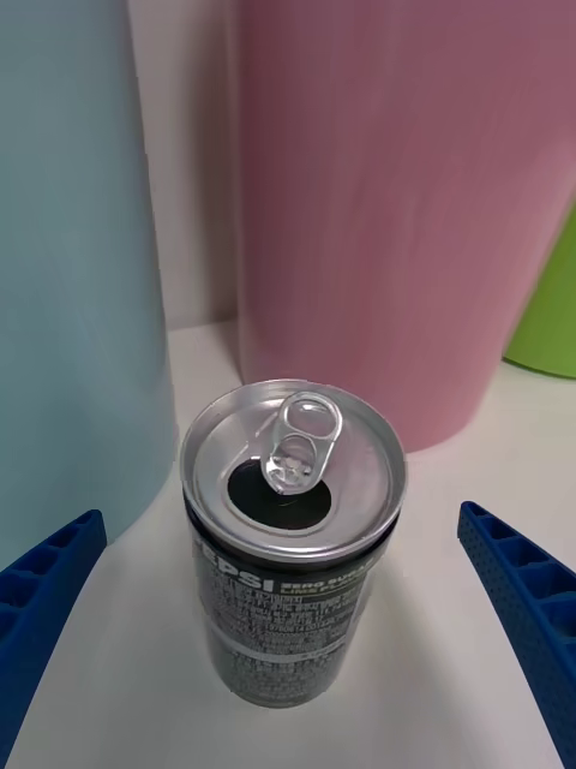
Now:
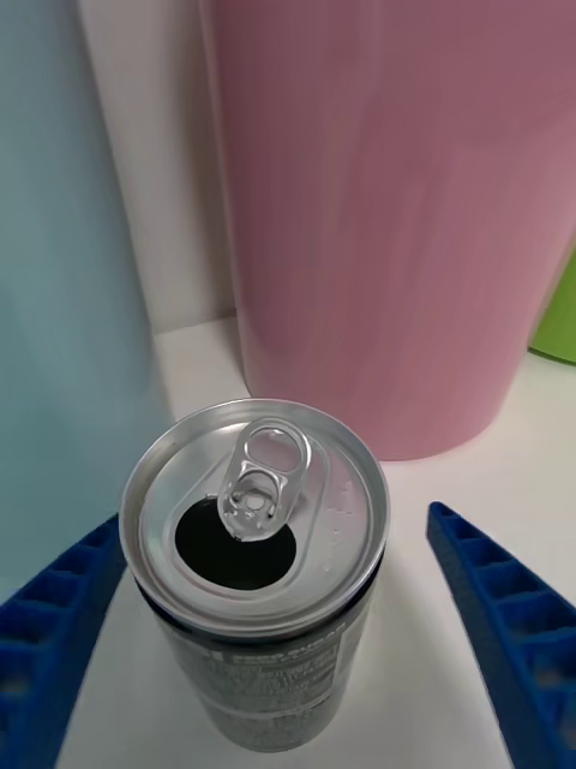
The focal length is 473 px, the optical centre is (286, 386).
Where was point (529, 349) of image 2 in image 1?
[503, 358]
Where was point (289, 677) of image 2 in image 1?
[321, 611]
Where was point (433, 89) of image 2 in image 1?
[439, 128]
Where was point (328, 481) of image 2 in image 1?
[353, 448]
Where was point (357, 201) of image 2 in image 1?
[367, 217]
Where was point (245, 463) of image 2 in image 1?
[285, 429]
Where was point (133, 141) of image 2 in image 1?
[149, 152]
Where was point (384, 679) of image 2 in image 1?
[379, 644]
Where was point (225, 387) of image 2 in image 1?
[224, 385]
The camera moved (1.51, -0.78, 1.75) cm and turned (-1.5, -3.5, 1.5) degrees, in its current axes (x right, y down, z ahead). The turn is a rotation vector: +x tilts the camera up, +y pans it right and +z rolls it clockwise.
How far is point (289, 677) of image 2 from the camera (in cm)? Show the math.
Same point in image 1: (321, 611)
Lens distortion: small
With the camera's turn undone = (321, 611) rotated by (1.5, 3.5, -1.5) degrees = (355, 596)
Shift in y = 596 - 677 = -81 px
Pixels from centre = 596 - 386 = 210 px
Depth = (focal length * move down - pixels from centre * move ahead) / shift = (473 * (-0.78) - 210 * 1.75) / (-81) = (-368.94 - 367.5) / (-81) = -736.44 / (-81) = 9.1 cm
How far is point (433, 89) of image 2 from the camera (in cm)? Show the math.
Same point in image 1: (439, 128)
Lens distortion: small
With the camera's turn undone = (439, 128) rotated by (1.5, 3.5, -1.5) degrees = (467, 101)
Shift in x = 467 - 433 = 34 px
Pixels from centre = 467 - 286 = 181 px
Depth = (focal length * move right - pixels from centre * move ahead) / shift = (473 * 1.51 - 181 * 1.75) / 34 = (714.23 - 316.75) / 34 = 397.48 / 34 = 11.7 cm
